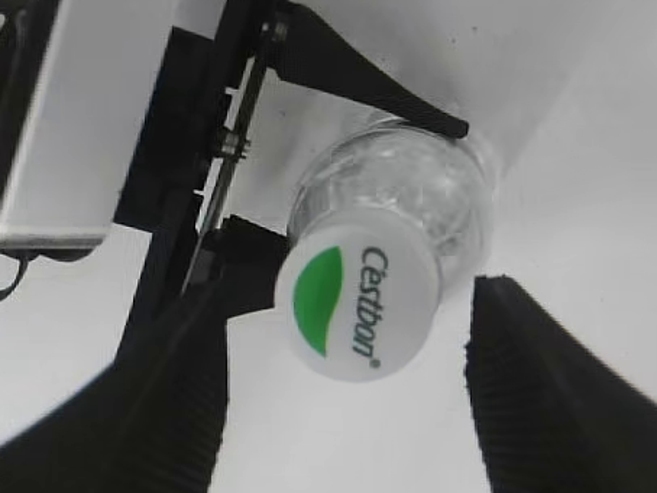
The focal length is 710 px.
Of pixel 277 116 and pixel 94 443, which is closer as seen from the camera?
pixel 94 443

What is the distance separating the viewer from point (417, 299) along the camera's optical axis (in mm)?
132

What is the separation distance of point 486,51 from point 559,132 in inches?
1.75

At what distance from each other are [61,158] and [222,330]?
0.183ft

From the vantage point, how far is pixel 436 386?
1.049 ft

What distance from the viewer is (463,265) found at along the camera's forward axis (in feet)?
0.64

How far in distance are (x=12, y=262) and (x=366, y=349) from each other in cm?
26.2

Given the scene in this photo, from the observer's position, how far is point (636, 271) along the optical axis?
291mm

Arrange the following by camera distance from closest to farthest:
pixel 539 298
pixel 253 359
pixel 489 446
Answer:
pixel 489 446, pixel 539 298, pixel 253 359

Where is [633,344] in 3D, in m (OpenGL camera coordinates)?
(0.127, -0.041, -0.298)

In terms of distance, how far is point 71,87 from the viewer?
143mm

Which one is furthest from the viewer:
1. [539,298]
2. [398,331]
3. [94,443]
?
[539,298]

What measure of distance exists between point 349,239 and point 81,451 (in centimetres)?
6.8

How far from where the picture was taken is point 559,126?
28.3 cm

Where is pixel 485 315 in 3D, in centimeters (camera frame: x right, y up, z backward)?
(2.3, -1.0, -10.6)

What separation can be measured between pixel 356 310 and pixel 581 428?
0.203 ft

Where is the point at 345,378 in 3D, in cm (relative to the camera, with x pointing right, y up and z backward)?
(0.3, -2.5, -13.8)

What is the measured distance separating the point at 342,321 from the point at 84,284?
23.7cm

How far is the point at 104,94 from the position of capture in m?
0.15

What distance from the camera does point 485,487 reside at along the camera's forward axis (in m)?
0.33

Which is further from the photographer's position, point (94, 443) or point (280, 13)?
point (280, 13)

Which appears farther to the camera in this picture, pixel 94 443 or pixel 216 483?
pixel 216 483

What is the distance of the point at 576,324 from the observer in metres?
0.30
